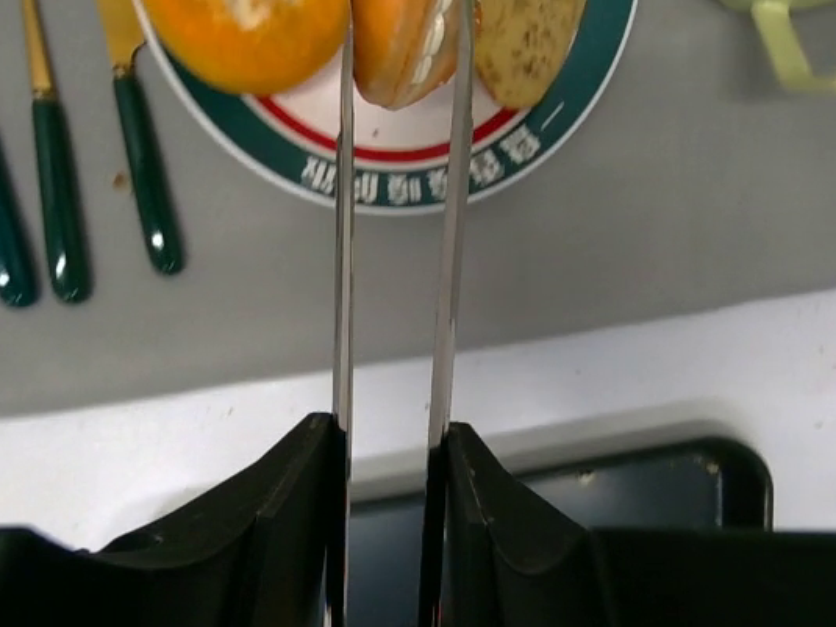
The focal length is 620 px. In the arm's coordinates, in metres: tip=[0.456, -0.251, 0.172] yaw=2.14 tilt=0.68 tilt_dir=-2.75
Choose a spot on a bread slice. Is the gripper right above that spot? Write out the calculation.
Bread slice: at (532, 19)
Spot straight below the gripper: (357, 333)
Offset right in the picture: about 0.068 m
Offset up in the picture: about 0.129 m
Picture right, in the arm's axes = (cos(yaw), sin(yaw)) = (cos(2.14), sin(2.14)) = (-0.539, 0.842)
Picture up, in the arm's axes = (-sin(yaw), cos(yaw)) = (-0.842, -0.539)
Move = offset right * picture right + offset up * picture up = 0.068 * (-0.539, 0.842) + 0.129 * (-0.842, -0.539) = (-0.145, -0.012) m
Goal = tip + move = (0.456, -0.251) + (-0.145, -0.012) = (0.311, -0.263) m
Distance to move = sqrt((-0.145)^2 + (-0.012)^2) = 0.145 m
Lined up (within 0.02 m)? 0.145 >= 0.02, so no
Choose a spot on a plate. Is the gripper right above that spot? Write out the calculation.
Plate: at (282, 136)
Spot straight below the gripper: (357, 333)
Offset right in the picture: about -0.031 m
Offset up in the picture: about 0.085 m
Picture right, in the arm's axes = (cos(yaw), sin(yaw)) = (cos(2.14), sin(2.14)) = (-0.539, 0.842)
Picture up, in the arm's axes = (-sin(yaw), cos(yaw)) = (-0.842, -0.539)
Move = offset right * picture right + offset up * picture up = -0.031 * (-0.539, 0.842) + 0.085 * (-0.842, -0.539) = (-0.055, -0.072) m
Goal = tip + move = (0.456, -0.251) + (-0.055, -0.072) = (0.401, -0.323) m
Distance to move = sqrt((-0.055)^2 + (-0.072)^2) = 0.091 m
Lined up (within 0.02 m)? 0.091 >= 0.02, so no
